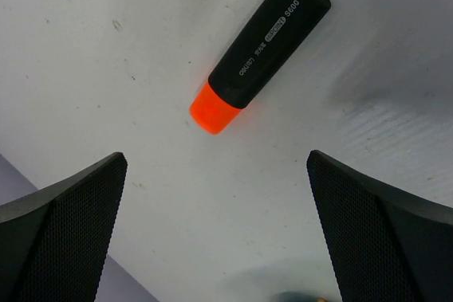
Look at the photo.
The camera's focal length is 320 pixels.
<question>Suppose the picture is spun 180°: on which side of the orange cap at (209, 110) does the orange-capped highlighter at (296, 5) land, right or left?</question>
<answer>left</answer>
<question>From the camera's view, does putting your hand on the left side of the orange-capped highlighter at (296, 5) and pushing move the orange-capped highlighter at (296, 5) toward the orange cap at (209, 110)?</question>
<answer>no</answer>
